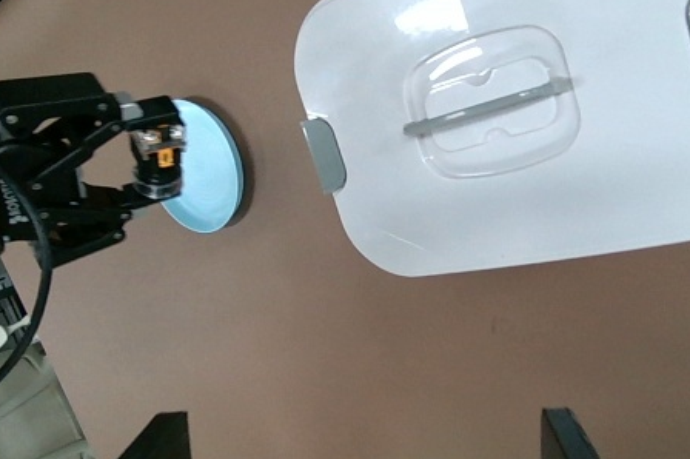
### Along the tool's pointing axis, how far past the tip is the white lid at (513, 110)?
[A] 72.3 cm
[B] 26.9 cm
[C] 44.1 cm
[D] 118.6 cm
B

### Teleop check: in the wrist view, should I jog up or down to line up with the white lid at (513, 110), and how far?
[A] up by 9.6 cm
[B] down by 9.6 cm
A

